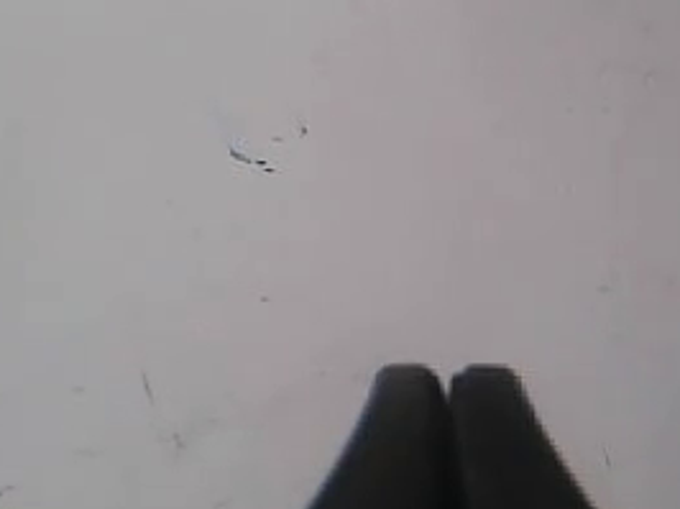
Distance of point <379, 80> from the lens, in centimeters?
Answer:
34.2 centimeters
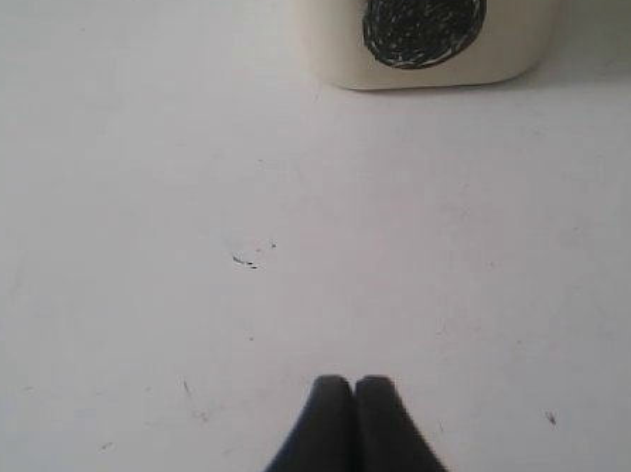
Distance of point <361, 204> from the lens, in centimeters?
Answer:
35.2 centimeters
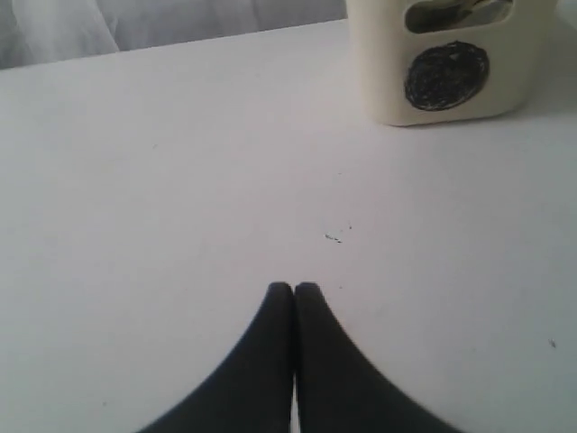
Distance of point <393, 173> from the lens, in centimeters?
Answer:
37.7 centimeters
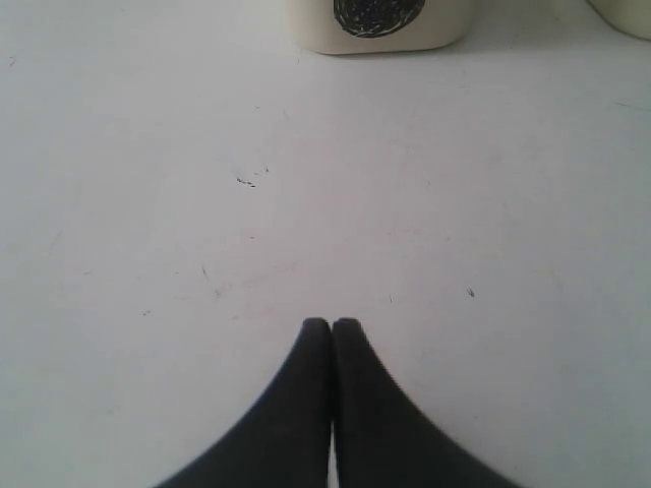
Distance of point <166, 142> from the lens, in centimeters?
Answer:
34.3 centimeters
